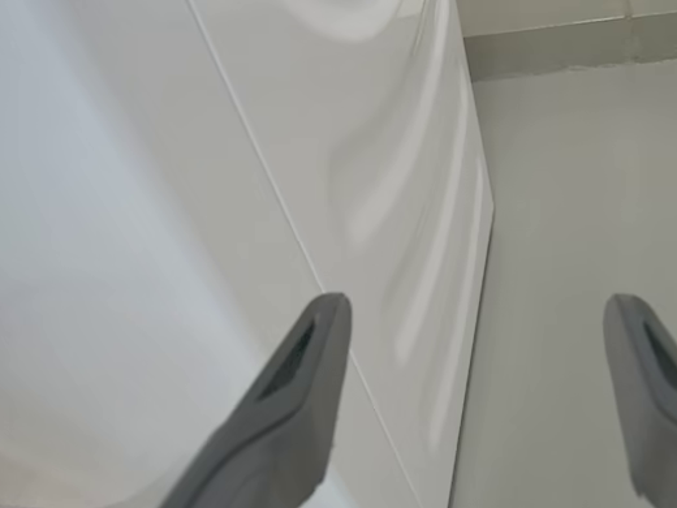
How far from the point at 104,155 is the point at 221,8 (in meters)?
0.070

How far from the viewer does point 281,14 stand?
259mm

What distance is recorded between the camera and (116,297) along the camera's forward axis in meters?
0.236

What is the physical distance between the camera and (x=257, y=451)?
7.7 centimetres

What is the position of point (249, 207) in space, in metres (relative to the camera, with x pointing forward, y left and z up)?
(0.237, 0.031, 0.017)

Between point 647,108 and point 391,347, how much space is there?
0.589m

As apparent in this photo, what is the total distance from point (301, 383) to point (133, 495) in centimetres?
31.0

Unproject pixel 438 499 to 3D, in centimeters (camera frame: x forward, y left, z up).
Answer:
(45.0, -7.0, -17.0)

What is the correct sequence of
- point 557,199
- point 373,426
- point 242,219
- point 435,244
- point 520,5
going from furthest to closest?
point 520,5
point 557,199
point 435,244
point 373,426
point 242,219

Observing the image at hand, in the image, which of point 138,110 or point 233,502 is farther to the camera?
point 138,110

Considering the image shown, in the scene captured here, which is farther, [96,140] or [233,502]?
[96,140]

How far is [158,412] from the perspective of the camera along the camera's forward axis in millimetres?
287

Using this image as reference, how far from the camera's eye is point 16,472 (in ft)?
1.227

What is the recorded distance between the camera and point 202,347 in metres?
0.244

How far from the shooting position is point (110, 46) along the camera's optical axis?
0.580 ft

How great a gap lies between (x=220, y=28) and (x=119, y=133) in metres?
0.059

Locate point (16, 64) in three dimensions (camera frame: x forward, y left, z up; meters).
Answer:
(0.174, 0.080, 0.048)

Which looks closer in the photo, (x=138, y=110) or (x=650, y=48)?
(x=138, y=110)

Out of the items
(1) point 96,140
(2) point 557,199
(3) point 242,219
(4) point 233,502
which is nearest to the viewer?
(4) point 233,502

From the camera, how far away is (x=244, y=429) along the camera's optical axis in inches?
3.17

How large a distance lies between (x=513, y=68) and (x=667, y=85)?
0.742 ft

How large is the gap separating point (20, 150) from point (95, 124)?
29 millimetres

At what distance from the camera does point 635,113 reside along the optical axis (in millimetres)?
760
